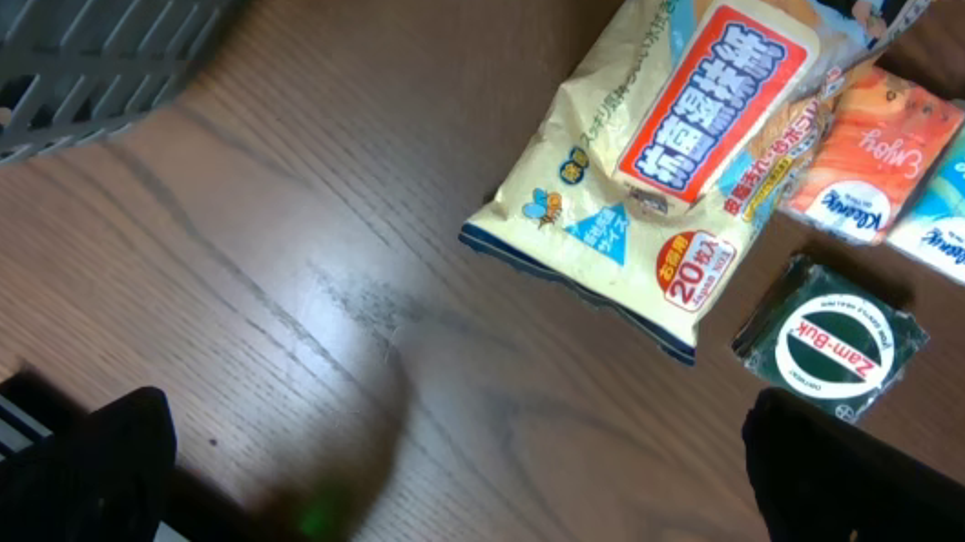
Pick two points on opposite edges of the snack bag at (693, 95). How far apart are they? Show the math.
True span ≈ 10.5 cm
Endpoints: (602, 36), (798, 163)
Apparent span = √((798 − 602)² + (163 − 36)²) = 234 px
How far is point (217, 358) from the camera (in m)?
0.348
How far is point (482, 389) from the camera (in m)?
0.336
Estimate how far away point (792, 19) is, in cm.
24.0
